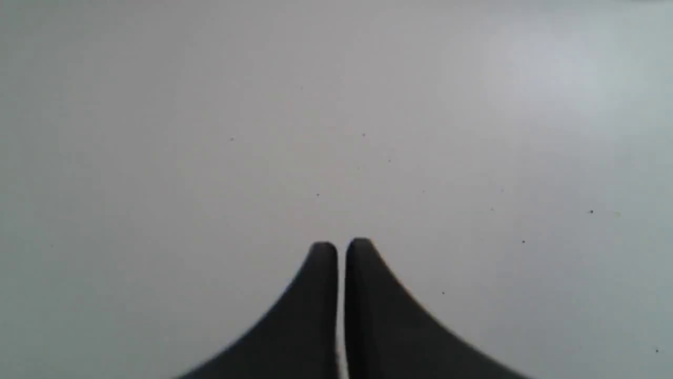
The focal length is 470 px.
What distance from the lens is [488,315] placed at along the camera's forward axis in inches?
8.99

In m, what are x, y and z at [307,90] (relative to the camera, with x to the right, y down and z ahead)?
(-0.012, -0.036, 0.238)

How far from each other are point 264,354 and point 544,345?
0.203m

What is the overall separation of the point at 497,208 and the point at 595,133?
6.1 centimetres

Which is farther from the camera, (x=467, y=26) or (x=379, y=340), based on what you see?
(x=467, y=26)

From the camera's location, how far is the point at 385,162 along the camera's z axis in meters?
0.235

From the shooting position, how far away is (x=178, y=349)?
23.0 cm

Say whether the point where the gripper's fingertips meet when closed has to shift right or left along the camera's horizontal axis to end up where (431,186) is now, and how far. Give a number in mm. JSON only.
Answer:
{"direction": "right", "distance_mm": 48}

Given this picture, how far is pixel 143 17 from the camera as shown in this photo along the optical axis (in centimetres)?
24.3

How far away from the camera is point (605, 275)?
229mm

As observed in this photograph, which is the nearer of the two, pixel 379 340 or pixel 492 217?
pixel 379 340

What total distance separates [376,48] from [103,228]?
162mm

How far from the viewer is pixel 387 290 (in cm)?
9.1

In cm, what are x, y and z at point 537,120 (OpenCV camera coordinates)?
(10.2, -2.0, 23.5)

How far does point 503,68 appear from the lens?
23.7 centimetres

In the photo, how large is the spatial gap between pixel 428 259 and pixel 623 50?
0.466 feet

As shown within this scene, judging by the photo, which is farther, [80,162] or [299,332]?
[80,162]

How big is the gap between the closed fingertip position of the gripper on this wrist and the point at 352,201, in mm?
113

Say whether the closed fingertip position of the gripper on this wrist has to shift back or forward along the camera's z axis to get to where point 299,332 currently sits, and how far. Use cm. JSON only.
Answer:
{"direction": "back", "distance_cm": 4.7}

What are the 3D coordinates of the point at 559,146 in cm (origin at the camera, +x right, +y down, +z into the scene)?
(11.2, -0.8, 23.4)

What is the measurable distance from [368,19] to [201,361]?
0.614 feet

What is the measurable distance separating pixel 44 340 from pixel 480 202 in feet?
0.729

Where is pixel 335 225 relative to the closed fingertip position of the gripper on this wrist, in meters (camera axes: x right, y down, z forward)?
(0.001, 0.002, 0.111)

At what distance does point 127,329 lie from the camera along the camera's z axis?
0.231 meters

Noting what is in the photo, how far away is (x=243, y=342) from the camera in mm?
72
